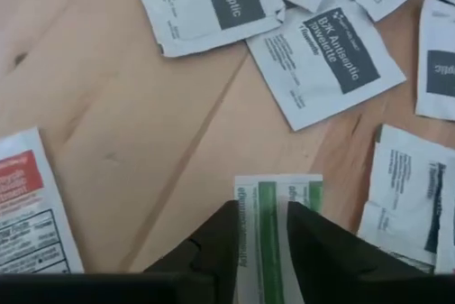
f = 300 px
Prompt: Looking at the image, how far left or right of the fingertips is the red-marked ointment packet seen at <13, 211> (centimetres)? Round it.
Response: 9 to the left

